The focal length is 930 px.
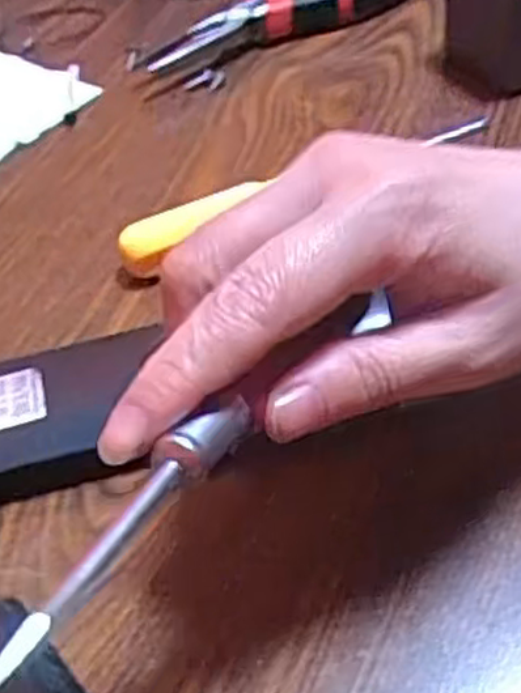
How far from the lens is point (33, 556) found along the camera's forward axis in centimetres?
28.0

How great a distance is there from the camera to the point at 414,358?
0.205 meters

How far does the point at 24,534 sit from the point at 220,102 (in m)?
0.246

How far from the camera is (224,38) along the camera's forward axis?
47.5 cm

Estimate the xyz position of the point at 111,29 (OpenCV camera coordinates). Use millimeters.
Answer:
(-77, -165, 518)

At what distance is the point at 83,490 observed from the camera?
296 millimetres

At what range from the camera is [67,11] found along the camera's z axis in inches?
20.94

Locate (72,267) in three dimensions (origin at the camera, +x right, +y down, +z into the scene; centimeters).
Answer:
(-7.4, -3.0, 37.8)

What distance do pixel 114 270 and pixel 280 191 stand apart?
0.540ft

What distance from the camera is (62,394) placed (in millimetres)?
306

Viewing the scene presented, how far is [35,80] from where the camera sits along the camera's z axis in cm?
48.3

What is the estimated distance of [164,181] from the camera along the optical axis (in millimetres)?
414

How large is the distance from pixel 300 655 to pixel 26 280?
197mm

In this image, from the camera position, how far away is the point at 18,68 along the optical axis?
486mm

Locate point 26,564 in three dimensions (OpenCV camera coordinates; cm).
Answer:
(-7.0, 6.6, 27.8)

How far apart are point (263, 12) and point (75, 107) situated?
0.104 meters

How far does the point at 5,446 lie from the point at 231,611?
0.295ft

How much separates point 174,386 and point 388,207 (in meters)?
0.059
